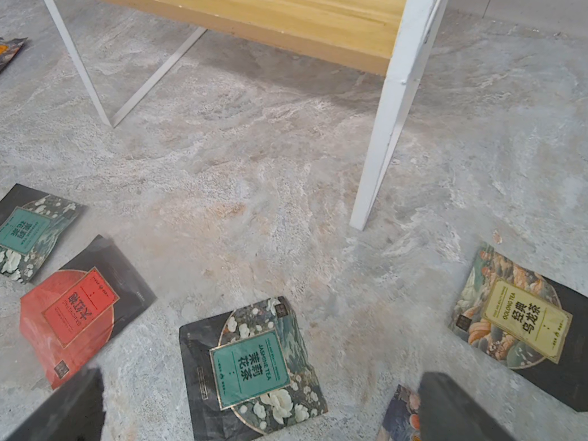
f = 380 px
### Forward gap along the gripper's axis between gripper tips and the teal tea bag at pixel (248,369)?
4.8 inches.

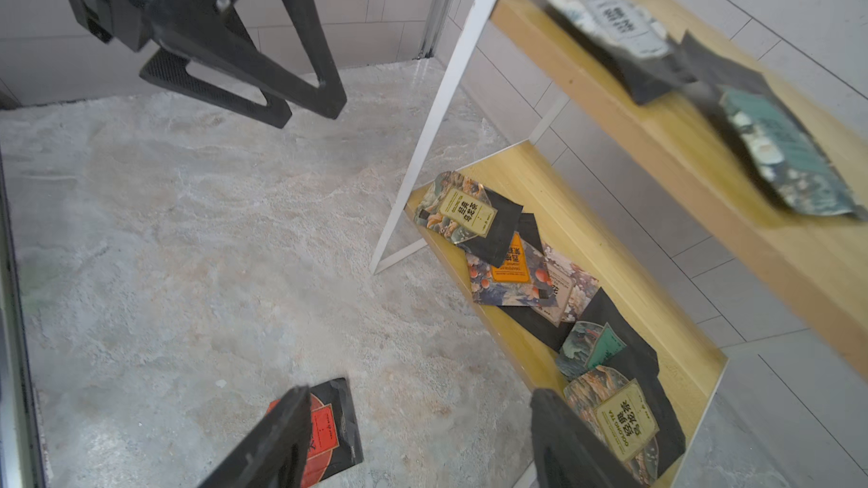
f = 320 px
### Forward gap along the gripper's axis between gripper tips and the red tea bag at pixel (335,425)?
5.7 inches.

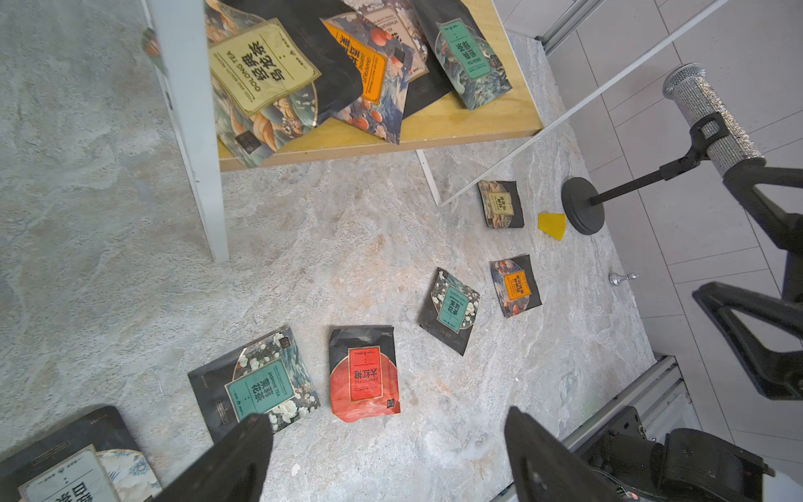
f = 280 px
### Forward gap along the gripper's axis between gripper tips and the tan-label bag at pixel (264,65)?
4.4 inches.

